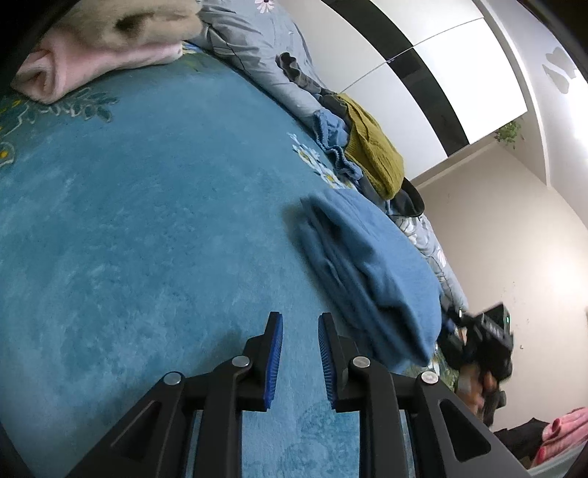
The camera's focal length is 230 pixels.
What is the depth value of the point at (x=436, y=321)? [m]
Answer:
About 0.19 m.
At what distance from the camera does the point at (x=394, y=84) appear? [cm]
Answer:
About 121 cm.
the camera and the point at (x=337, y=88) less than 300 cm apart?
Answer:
Yes.
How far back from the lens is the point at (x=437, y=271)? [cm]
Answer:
About 75 cm.
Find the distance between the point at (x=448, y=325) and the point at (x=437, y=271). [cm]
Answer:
About 63 cm.
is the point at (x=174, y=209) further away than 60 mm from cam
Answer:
Yes.
